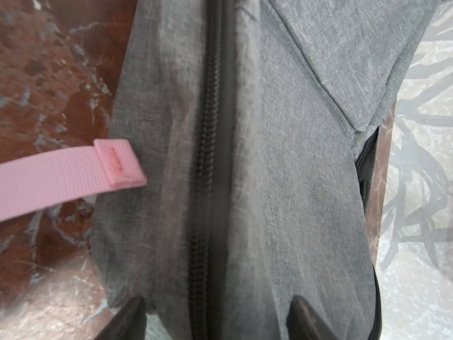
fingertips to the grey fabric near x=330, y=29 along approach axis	13.4 centimeters.
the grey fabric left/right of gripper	Right.
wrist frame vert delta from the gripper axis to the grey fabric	Up: 10.1 centimeters.
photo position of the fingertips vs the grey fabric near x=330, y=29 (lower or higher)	Lower.
